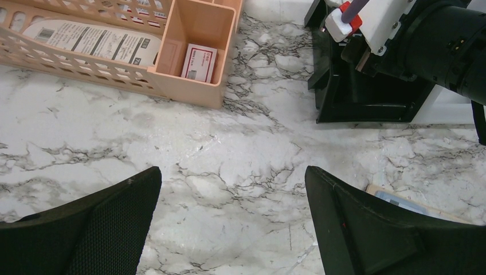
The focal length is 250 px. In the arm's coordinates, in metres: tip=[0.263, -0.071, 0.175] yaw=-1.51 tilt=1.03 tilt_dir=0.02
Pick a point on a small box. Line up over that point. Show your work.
Small box: at (198, 70)
Going straight down, the gripper lands at: (230, 176)
Gap right in the picture ≈ -0.041 m
Gap up in the picture ≈ 0.131 m
Picture right, in the arm's axes = (cos(yaw), sin(yaw)) = (cos(-1.51), sin(-1.51)) = (0.061, -0.998)
Picture up, in the arm's axes = (-sin(yaw), cos(yaw)) = (0.998, 0.061)
Move = gap right × picture right + gap up × picture up = -0.041 × (0.061, -0.998) + 0.131 × (0.998, 0.061) = (0.128, 0.049) m
Target = tip + move = (0.263, -0.071) + (0.128, 0.049) = (0.391, -0.022) m
Length of the move = √(0.128² + 0.049²) = 0.137 m
Lined up to begin with (within 0.02 m)? 0.137 ≥ 0.02, so no
